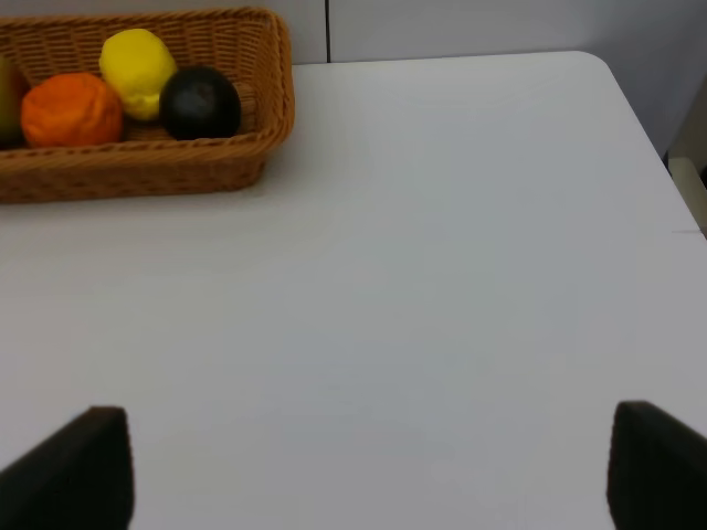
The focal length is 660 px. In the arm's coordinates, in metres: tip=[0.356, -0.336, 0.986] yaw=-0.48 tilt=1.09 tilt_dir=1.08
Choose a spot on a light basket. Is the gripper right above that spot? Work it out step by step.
Light basket: at (145, 166)
Where the gripper would land: below the picture
Gap right in the picture ≈ -0.145 m
Gap up in the picture ≈ 0.308 m
Picture right, in the arm's axes = (cos(yaw), sin(yaw)) = (cos(-0.48), sin(-0.48)) = (0.887, -0.462)
Picture up, in the arm's axes = (-sin(yaw), cos(yaw)) = (0.462, 0.887)
Move = gap right * picture right + gap up * picture up = -0.145 * (0.887, -0.462) + 0.308 * (0.462, 0.887) = (0.014, 0.340) m
New position = tip + move = (0.356, -0.336) + (0.014, 0.340) = (0.370, 0.004) m
Distance to move = sqrt(0.014^2 + 0.340^2) = 0.340 m
Lined up (within 0.02 m)? 0.340 >= 0.02, so no
